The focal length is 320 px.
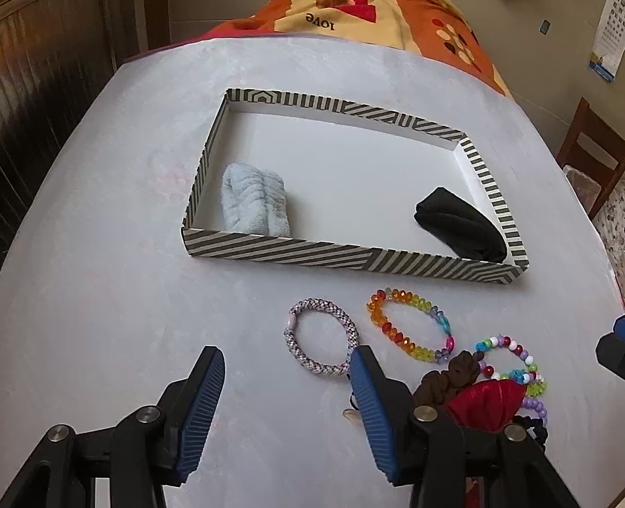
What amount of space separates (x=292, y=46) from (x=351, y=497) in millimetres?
550

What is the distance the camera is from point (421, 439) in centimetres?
6.9

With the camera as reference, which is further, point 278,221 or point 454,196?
point 454,196

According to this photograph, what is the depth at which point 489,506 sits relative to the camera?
0.163 ft

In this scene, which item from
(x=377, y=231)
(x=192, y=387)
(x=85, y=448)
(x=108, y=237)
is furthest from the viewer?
(x=377, y=231)

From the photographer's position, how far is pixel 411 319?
254mm

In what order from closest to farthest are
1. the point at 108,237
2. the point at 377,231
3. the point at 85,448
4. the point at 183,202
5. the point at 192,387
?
the point at 85,448, the point at 192,387, the point at 108,237, the point at 183,202, the point at 377,231

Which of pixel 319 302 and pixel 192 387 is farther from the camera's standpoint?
pixel 319 302

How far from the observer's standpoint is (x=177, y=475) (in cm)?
5.8

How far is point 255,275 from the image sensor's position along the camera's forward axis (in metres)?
0.249

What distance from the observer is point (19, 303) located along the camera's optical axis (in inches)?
7.29

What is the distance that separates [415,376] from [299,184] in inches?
8.26

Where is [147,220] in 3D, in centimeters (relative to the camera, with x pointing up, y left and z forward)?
(3.2, 14.8, 25.8)

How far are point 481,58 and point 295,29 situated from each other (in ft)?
1.473

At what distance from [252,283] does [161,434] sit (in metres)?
0.180

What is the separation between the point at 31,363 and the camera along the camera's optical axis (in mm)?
164

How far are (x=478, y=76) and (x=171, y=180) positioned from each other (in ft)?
1.943

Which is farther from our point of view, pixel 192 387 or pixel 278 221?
pixel 278 221

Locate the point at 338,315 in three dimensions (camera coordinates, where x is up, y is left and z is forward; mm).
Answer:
(-47, -21, 241)

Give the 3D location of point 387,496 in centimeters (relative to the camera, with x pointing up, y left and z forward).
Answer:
(-17.0, -5.8, 17.1)

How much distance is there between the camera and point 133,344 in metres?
0.197

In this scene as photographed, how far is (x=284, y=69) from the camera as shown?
1.321ft

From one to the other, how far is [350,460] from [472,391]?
0.101 meters
